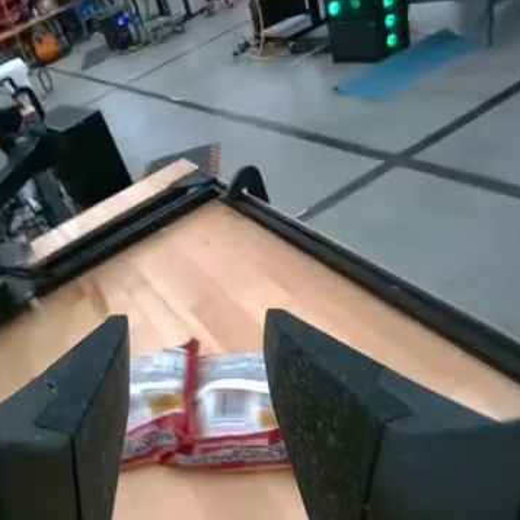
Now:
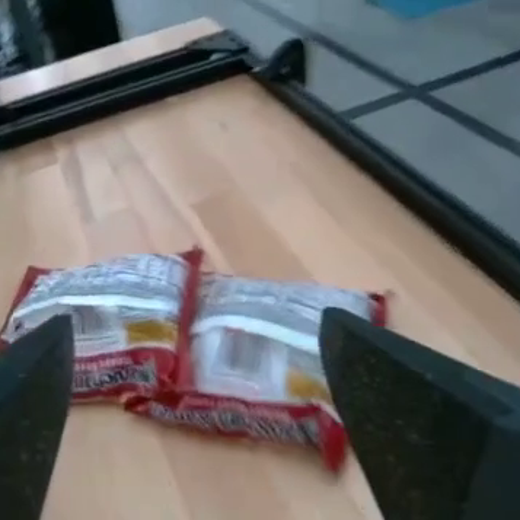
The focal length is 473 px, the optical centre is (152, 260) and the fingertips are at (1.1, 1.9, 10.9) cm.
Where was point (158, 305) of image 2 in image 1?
[169, 384]
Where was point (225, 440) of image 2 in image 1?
[233, 472]
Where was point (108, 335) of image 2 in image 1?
[140, 413]
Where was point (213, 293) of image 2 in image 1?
[208, 369]
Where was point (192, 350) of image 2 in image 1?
[197, 410]
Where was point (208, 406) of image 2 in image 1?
[213, 447]
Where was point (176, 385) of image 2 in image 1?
[188, 436]
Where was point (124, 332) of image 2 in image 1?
[149, 408]
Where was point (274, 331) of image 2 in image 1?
[249, 384]
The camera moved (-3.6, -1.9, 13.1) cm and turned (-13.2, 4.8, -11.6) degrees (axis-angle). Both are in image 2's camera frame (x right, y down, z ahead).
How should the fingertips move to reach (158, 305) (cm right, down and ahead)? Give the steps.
In image 1: (169, 384)
Lens distortion: small
With the camera's turn undone = (169, 384) rotated by (13.2, -4.8, 11.6) degrees = (116, 270)
Parallax in x = 116 - 158 = -42 px
Pixels from centre = 116 - 152 = -36 px
Depth = (focal length * move right - pixels from centre * move ahead) / parallax = (473 * (-3.6) - (-36) * 13.1) / (-42) = (-1702.8 - (-471.6)) / (-42) = -1231.2 / (-42) = 29.3 cm
Right of the camera = (x - centre x) * depth / focal length = (158 - 152) * 29.3 / 473 = 0.4 cm
Down from the camera = (y - centre y) * depth / focal length = (305 - 260) * 29.3 / 473 = 2.8 cm
Offset = (right, down, depth) - fingertips = (0.4, 2.8, 29.3) - (1.1, 1.9, 10.9) = (-0.7, 0.9, 18.4) cm
Would closing now pinch that exact spot? no
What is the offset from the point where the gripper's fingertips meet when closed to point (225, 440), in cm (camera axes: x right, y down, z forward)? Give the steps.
In image 1: (233, 472)
Lens distortion: small
With the camera's turn undone = (233, 472) rotated by (13.2, -4.8, 11.6) degrees = (158, 358)
Parallax in y = 358 - 440 = -82 px
Pixels from centre = 358 - 260 = 98 px
Depth = (focal length * move down - pixels from centre * move ahead) / parallax = (473 * (-1.9) - 98 * 13.1) / (-82) = (-898.7 - 1283.8) / (-82) = -2182.5 / (-82) = 26.6 cm
Right of the camera = (x - centre x) * depth / focal length = (225 - 152) * 26.6 / 473 = 4.1 cm
Down from the camera = (y - centre y) * depth / focal length = (440 - 260) * 26.6 / 473 = 10.1 cm
Offset = (right, down, depth) - fingertips = (4.1, 10.1, 26.6) - (1.1, 1.9, 10.9) = (3.0, 8.2, 15.7) cm
Would closing now pinch that exact spot? no
